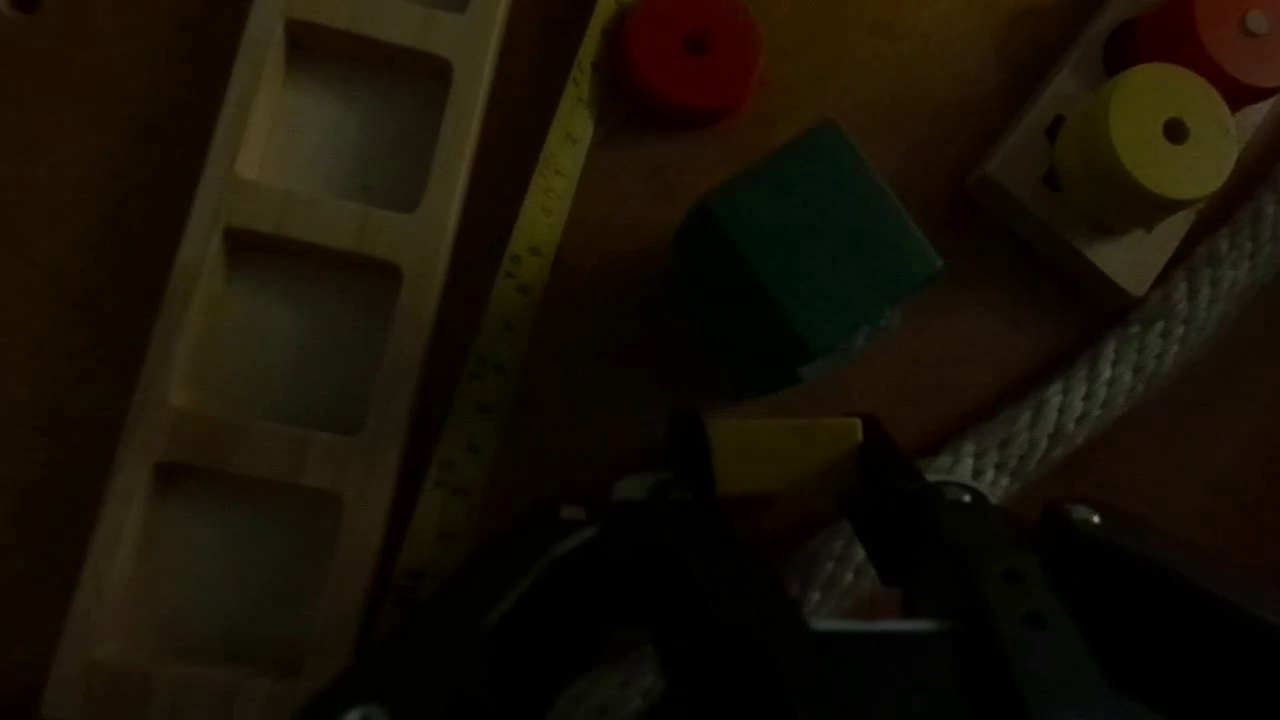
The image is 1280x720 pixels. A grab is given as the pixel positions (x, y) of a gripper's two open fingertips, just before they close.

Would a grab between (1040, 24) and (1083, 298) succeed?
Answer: No

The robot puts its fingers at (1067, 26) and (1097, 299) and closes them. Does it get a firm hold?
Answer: Yes

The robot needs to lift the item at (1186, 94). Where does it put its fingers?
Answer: [[1061, 66], [1187, 254]]

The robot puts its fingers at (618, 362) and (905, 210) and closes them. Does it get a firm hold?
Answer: Yes

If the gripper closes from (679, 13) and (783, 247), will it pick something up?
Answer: No

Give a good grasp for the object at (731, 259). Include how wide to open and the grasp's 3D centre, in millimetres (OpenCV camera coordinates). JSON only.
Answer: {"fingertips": [[685, 141], [885, 397]], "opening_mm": 69, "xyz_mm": [30, -20, 156]}

